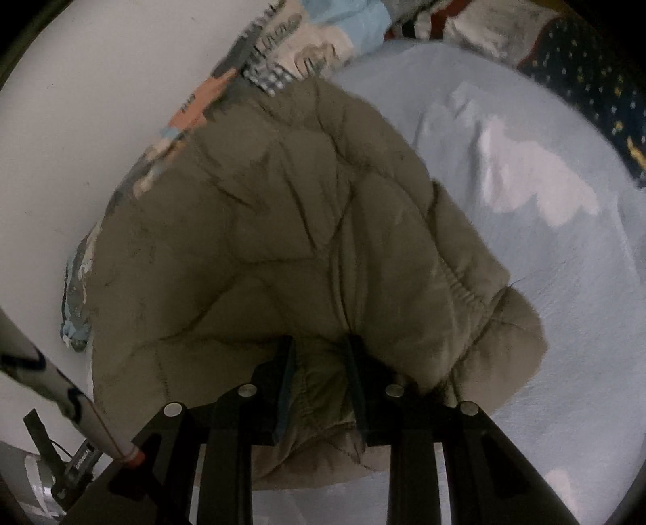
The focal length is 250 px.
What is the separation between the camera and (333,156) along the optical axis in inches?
5.67

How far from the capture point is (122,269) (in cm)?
18.3

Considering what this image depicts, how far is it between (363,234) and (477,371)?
7.9 centimetres

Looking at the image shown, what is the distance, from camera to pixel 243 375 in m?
0.116

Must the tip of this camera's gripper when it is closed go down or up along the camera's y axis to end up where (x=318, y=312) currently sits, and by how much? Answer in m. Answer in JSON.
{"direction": "up", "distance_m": 0.021}

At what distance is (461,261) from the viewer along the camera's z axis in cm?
9.1

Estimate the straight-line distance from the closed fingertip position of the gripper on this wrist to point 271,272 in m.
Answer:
0.048

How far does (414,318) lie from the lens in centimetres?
8.9

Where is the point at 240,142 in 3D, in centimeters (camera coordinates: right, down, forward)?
(-6.5, -11.2, 17.5)

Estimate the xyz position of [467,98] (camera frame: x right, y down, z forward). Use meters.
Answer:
(0.183, -0.222, 0.201)

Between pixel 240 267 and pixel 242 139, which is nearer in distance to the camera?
pixel 240 267

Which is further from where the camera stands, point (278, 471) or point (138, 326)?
point (138, 326)

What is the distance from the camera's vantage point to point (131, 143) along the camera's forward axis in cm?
65.9

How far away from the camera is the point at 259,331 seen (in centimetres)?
12.1

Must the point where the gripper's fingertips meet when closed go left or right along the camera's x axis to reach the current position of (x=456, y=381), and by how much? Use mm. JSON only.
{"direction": "right", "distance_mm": 52}

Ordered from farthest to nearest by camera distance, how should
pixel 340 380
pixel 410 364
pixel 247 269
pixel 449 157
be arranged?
1. pixel 449 157
2. pixel 247 269
3. pixel 340 380
4. pixel 410 364

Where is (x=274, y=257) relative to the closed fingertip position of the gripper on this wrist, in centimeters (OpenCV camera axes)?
(-2.5, -4.8, 0.3)

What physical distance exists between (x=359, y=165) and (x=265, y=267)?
0.262 ft

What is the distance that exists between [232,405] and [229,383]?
0.175ft

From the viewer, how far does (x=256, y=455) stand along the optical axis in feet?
0.331

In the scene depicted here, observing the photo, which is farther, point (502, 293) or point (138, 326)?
point (138, 326)

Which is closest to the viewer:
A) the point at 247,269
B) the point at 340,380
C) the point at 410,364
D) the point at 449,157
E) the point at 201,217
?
the point at 410,364

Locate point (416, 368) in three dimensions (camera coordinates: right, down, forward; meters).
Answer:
(0.037, 0.033, 0.084)

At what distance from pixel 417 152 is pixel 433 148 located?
0.018 meters

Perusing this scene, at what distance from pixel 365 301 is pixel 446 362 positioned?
0.141 feet

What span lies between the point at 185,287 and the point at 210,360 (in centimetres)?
5.1

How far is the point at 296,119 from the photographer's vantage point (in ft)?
0.574
